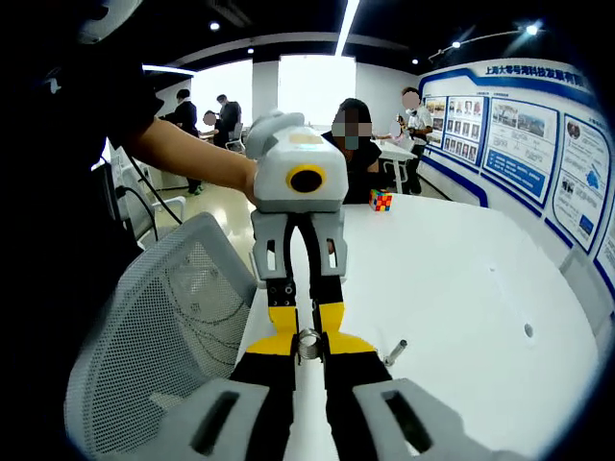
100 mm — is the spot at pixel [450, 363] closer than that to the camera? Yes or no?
no
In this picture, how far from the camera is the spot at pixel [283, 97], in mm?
roughly 3776 mm
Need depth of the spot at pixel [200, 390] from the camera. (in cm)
roughly 4.4 cm
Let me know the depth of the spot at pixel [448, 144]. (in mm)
roughly 2701 mm
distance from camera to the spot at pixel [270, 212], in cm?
roughly 17.4 cm
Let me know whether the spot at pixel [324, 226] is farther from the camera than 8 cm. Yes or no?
yes
